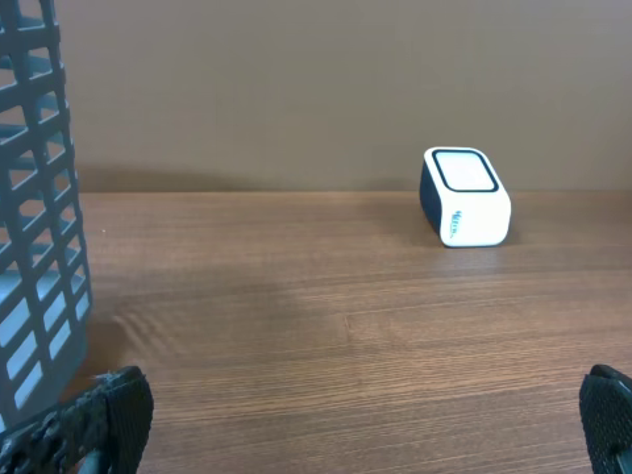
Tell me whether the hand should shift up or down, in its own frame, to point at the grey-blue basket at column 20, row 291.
down
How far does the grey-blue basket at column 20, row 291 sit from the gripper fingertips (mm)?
about 221 millimeters
